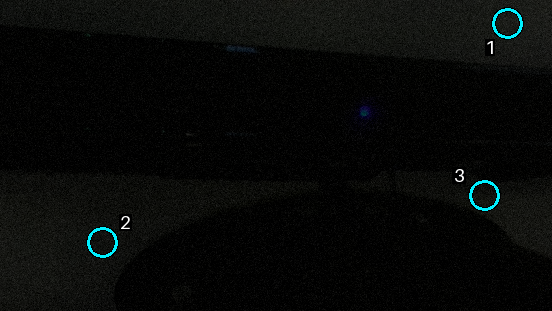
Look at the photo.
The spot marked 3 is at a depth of 30 centimetres.
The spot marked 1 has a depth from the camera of 22 centimetres.
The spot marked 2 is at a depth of 27 centimetres.
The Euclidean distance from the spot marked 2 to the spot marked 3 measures 35 centimetres.
